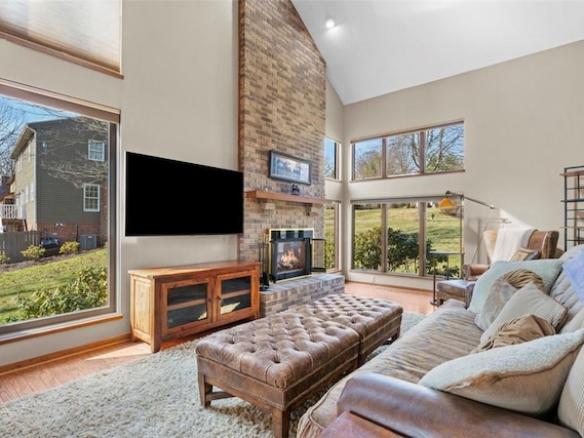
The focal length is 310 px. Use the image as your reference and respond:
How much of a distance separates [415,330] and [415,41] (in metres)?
4.92

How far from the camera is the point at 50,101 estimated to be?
9.36 ft

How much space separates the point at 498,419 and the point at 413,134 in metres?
5.70

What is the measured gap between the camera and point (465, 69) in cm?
506

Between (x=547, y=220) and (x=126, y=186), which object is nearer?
(x=126, y=186)

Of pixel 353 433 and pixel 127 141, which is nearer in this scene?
pixel 353 433

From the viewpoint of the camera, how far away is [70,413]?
198 centimetres

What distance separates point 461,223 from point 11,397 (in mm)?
5700

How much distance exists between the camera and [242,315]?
12.0 feet

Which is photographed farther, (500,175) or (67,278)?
(500,175)

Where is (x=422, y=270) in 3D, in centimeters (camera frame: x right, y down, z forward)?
(240, 94, 558)

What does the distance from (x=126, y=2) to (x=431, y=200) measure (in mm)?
5124

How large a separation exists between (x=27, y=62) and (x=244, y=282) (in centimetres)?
285

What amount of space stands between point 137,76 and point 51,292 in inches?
90.3

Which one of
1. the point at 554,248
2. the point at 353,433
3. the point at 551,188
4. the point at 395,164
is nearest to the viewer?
the point at 353,433

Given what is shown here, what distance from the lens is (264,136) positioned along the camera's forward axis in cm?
466

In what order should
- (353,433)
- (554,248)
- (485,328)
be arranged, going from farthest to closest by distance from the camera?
(554,248), (485,328), (353,433)

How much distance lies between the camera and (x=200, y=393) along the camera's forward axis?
1.98m

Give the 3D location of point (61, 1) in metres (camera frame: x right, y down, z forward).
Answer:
(-2.10, -1.98, 2.92)

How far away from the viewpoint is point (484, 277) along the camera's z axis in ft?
7.88

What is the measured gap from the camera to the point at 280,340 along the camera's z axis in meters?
1.96

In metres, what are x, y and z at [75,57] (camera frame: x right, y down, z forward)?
(-1.99, -1.48, 2.95)

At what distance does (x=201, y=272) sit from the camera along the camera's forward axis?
3.27m
